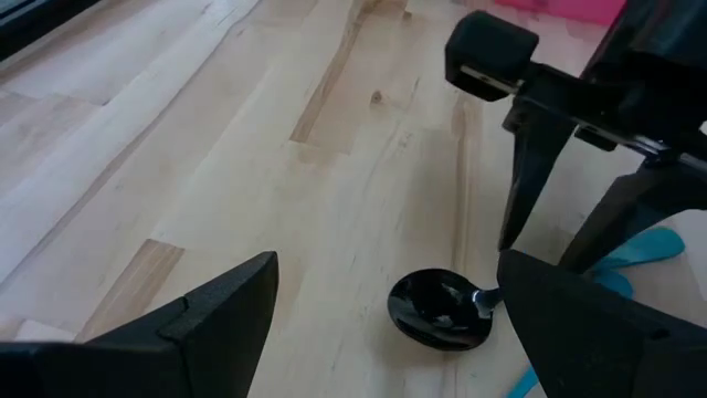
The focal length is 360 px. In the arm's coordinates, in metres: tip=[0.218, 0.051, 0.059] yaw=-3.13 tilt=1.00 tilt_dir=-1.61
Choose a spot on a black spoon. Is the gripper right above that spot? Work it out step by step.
Black spoon: pixel (440, 309)
Going straight down, the gripper lands at: (365, 339)
Error right in the image ≈ 0.031 m
Error up in the image ≈ 0.008 m
Image right, in the arm's axes = (cos(yaw), sin(yaw)) = (cos(-3.13), sin(-3.13)) = (-1.000, -0.012)
Image up, in the arm's axes = (-sin(yaw), cos(yaw)) = (0.012, -1.000)
Move = error right × image right + error up × image up = 0.031 × (-1.000, -0.012) + 0.008 × (0.012, -1.000) = (-0.031, -0.008) m
Target = tip + move = (0.218, 0.051) + (-0.031, -0.008) = (0.187, 0.043) m
Length of the move = √((-0.031)² + (-0.008)²) = 0.032 m
Lined up (within 0.02 m)? 0.032 ≥ 0.02, so no
